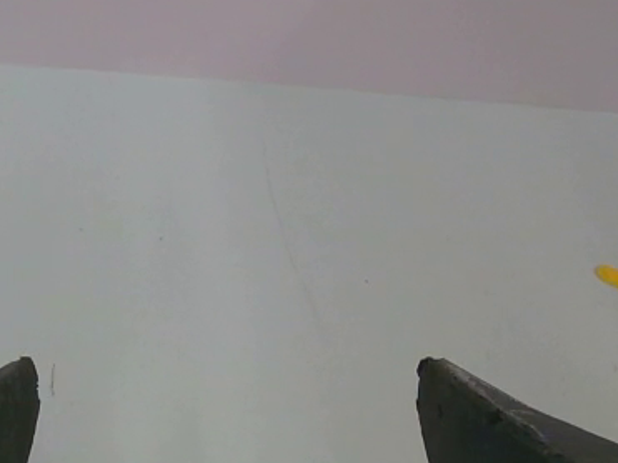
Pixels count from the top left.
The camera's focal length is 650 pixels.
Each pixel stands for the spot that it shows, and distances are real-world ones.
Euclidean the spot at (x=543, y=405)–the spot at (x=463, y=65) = 0.406m
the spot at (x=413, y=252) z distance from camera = 0.587m
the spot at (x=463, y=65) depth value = 0.761m
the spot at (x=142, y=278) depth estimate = 0.487m
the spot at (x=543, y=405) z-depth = 0.501m
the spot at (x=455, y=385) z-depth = 0.129m
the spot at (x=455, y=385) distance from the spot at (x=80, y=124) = 0.544m
